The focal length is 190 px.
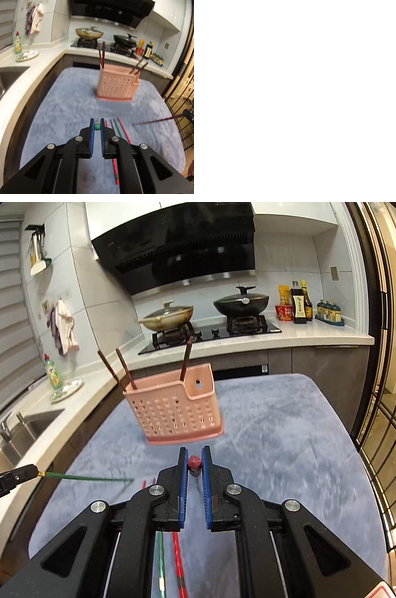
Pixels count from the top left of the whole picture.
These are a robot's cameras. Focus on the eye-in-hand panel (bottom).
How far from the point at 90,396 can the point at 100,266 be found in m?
0.869

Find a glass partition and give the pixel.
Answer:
(391, 415)

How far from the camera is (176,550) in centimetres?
21.3

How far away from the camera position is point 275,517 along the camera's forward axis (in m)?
0.062

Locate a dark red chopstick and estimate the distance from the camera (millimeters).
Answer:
(194, 463), 117 millimeters

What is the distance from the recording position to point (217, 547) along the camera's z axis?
0.682 ft

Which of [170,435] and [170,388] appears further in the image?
[170,435]

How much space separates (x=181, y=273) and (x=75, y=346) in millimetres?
812

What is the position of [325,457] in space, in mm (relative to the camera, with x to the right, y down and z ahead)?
(239, 105, 282)

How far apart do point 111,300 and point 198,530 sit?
4.089ft

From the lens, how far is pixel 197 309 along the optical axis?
50.00 inches

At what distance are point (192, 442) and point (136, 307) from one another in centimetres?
128.4

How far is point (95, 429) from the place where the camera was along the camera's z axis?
0.644m

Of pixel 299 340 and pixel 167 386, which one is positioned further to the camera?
pixel 299 340

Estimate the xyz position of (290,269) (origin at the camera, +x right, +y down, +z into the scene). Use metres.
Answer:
(0.672, -0.950, 0.999)

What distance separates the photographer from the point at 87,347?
2.887 ft

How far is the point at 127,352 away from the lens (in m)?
1.119

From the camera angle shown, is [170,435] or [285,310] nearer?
[170,435]

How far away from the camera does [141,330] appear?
1392 millimetres
